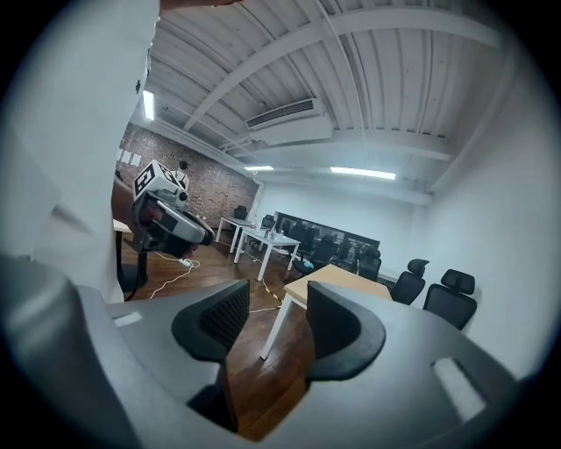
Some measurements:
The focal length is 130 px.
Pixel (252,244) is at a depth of 373 cm.
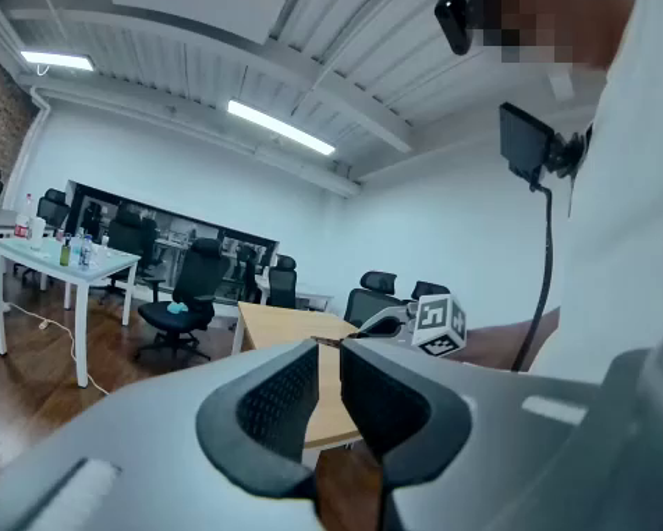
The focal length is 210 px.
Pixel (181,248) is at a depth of 242 cm.
